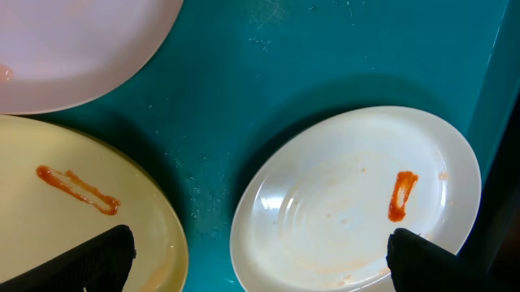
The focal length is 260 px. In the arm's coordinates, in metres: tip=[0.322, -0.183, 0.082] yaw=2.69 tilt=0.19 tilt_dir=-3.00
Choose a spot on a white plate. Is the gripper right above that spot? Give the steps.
White plate: at (313, 228)
Going straight down, the gripper lands at: (239, 153)
Offset right in the picture ≈ 0.056 m
Offset up in the picture ≈ -0.064 m
Picture right, in the arm's axes = (cos(yaw), sin(yaw)) = (cos(2.69), sin(2.69)) = (-0.900, 0.436)
Picture up, in the arm's axes = (-sin(yaw), cos(yaw)) = (-0.436, -0.900)
Move = offset right × picture right + offset up × picture up = 0.056 × (-0.900, 0.436) + (-0.064) × (-0.436, -0.900) = (-0.022, 0.082) m
Goal = tip + move = (0.322, -0.183) + (-0.022, 0.082) = (0.300, -0.101) m
Length of the move = √((-0.022)² + 0.082²) = 0.085 m
Lined up (within 0.02 m)? 0.085 ≥ 0.02, so no
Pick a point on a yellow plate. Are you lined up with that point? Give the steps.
Yellow plate: at (49, 222)
Going straight down, the gripper lands at: (239, 153)
Offset right in the picture ≈ -0.125 m
Offset up in the picture ≈ -0.043 m
Picture right, in the arm's axes = (cos(yaw), sin(yaw)) = (cos(2.69), sin(2.69)) = (-0.900, 0.436)
Picture up, in the arm's axes = (-sin(yaw), cos(yaw)) = (-0.436, -0.900)
Move = offset right × picture right + offset up × picture up = -0.125 × (-0.900, 0.436) + (-0.043) × (-0.436, -0.900) = (0.131, -0.016) m
Goal = tip + move = (0.322, -0.183) + (0.131, -0.016) = (0.453, -0.199) m
Length of the move = √(0.131² + (-0.016)²) = 0.132 m
Lined up (within 0.02 m)? 0.132 ≥ 0.02, so no
